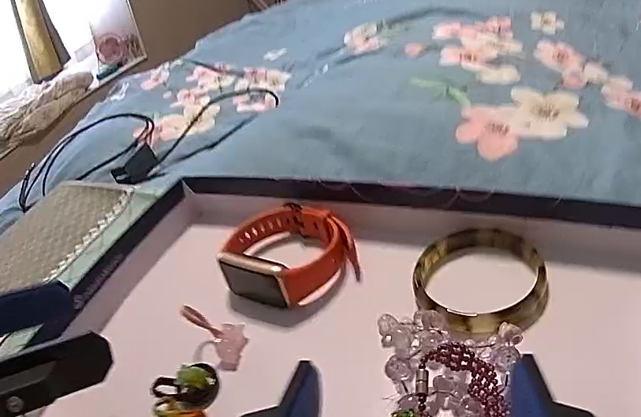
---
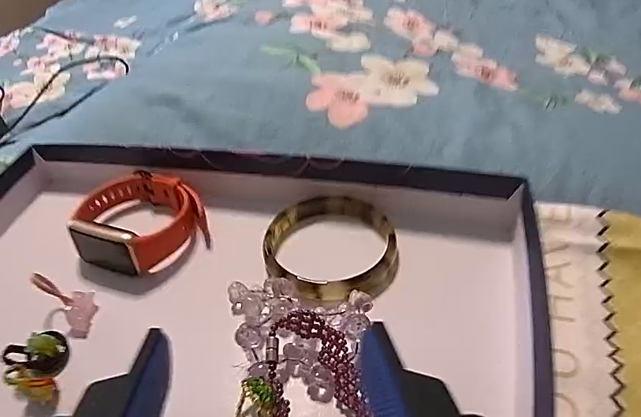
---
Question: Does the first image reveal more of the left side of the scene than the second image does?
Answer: Yes.

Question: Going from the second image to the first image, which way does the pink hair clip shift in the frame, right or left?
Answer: Right.

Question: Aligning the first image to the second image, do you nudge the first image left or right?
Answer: Left.

